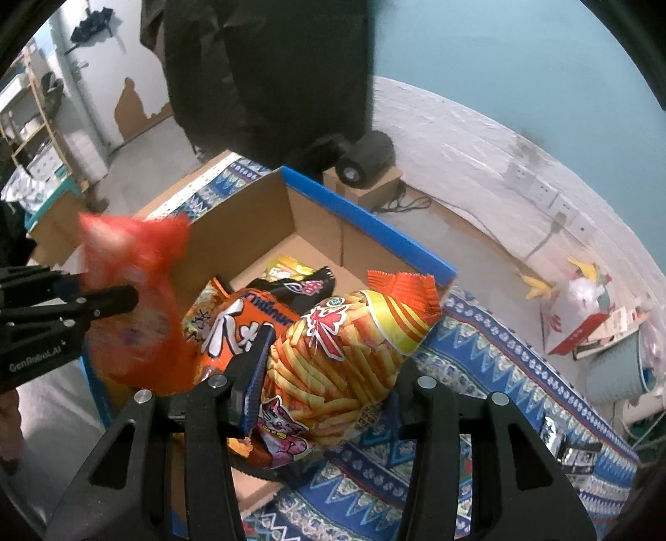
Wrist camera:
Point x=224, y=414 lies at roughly 6.4 cm from the camera.
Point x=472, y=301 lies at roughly 27.2 cm from the camera.
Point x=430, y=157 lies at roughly 75.1 cm from the camera.
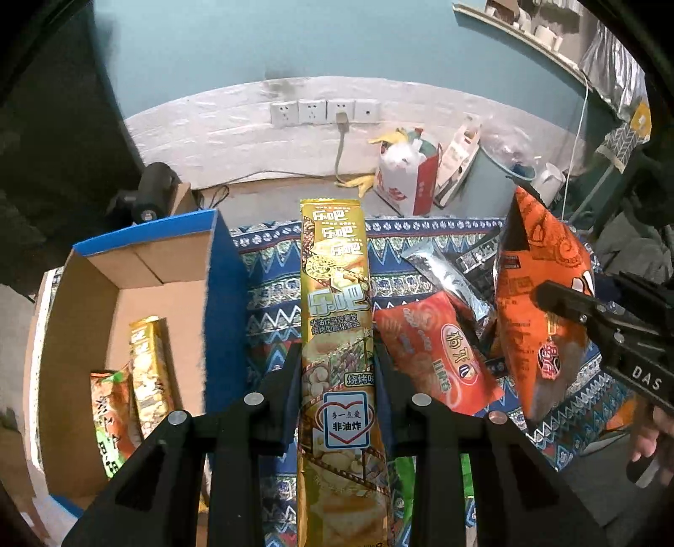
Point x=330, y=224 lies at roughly 15.1 cm from the camera.
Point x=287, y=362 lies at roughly 10.1 cm from the camera.
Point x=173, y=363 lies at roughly 24.4 cm from the camera.
